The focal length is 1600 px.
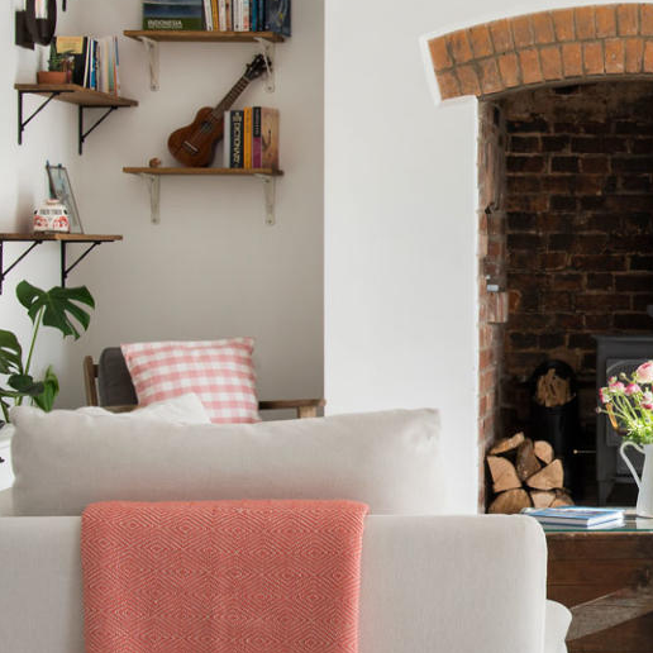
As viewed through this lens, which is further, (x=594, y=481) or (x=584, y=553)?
(x=594, y=481)

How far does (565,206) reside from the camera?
22.5 feet

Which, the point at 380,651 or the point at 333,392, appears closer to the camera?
the point at 380,651

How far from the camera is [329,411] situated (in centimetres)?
598

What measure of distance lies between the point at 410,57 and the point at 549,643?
133 inches

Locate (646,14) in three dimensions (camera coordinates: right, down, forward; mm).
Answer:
(1158, -1131, 5848)

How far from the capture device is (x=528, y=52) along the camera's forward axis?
5.90 m

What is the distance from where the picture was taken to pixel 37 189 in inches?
245

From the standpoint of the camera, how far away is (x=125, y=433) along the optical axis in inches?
107

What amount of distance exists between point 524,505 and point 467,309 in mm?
799

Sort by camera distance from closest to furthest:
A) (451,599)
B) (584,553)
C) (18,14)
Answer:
(451,599), (584,553), (18,14)

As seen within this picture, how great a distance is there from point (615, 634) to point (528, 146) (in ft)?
9.62

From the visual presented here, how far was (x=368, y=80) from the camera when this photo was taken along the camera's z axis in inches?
235

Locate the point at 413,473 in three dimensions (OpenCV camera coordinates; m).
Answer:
(0.14, 0.25, 2.66)

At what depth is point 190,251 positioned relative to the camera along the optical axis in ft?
21.6

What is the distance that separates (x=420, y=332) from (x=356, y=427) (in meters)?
3.29

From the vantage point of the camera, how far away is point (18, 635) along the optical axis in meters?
2.57

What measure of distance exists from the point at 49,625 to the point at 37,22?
3856mm

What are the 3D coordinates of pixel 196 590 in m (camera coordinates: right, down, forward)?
(-0.21, 0.42, 2.52)

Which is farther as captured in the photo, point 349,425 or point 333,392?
point 333,392

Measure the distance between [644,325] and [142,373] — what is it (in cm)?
227

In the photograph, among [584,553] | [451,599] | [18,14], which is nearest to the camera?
[451,599]

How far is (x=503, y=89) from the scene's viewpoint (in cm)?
594
